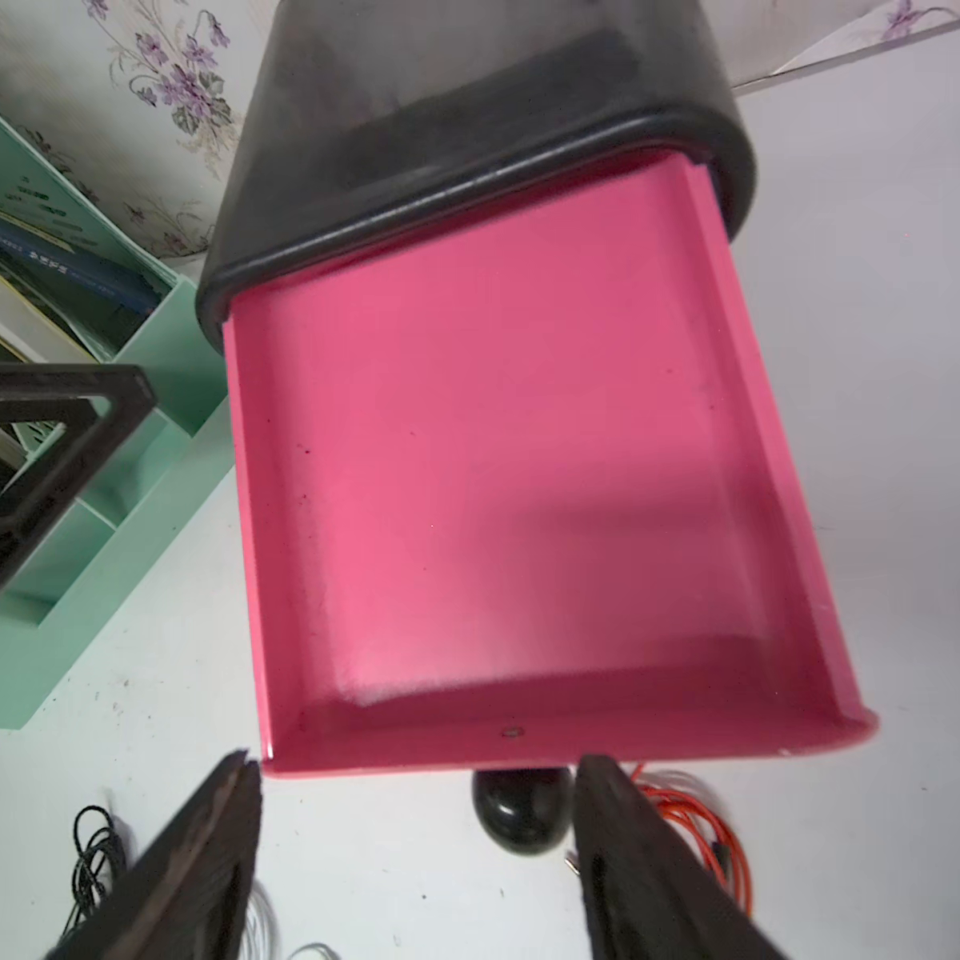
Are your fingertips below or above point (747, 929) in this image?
above

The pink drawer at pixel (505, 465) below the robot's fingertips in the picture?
no

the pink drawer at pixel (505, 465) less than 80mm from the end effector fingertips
no

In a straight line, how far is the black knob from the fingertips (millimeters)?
about 74mm

